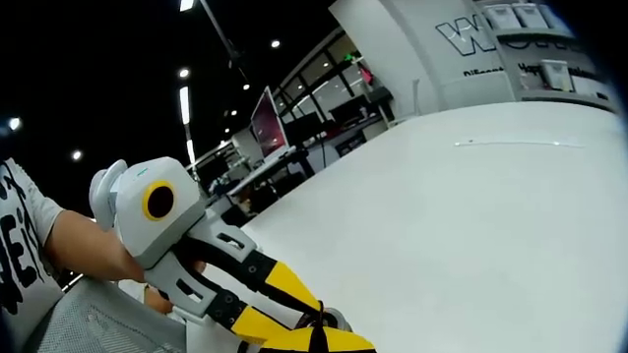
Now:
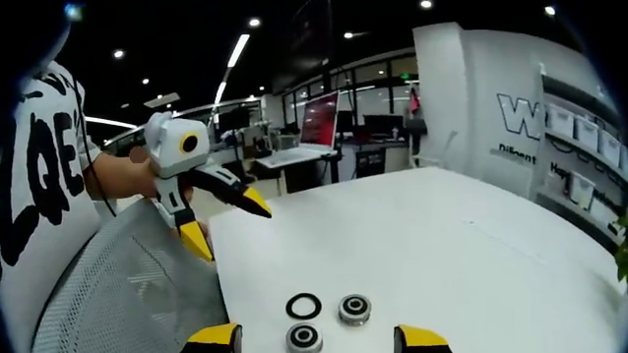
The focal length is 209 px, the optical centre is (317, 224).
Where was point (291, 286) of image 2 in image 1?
hidden
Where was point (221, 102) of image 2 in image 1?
[197, 160]
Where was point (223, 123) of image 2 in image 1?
[204, 176]
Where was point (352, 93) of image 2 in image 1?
[311, 97]
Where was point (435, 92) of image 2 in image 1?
[380, 55]
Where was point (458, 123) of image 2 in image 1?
[415, 72]
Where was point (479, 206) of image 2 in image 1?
[471, 126]
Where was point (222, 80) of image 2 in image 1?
[187, 138]
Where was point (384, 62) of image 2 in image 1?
[322, 53]
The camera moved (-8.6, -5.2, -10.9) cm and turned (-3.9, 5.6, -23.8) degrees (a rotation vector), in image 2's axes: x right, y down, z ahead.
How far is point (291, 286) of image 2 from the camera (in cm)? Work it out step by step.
Match in image 1: hidden, so can't triangulate
Depth by eye ≈ 31.1 cm
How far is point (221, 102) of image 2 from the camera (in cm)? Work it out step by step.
Match in image 1: (197, 160)
Lens distortion: too large to triangulate
Depth by eye ≈ 391.8 cm
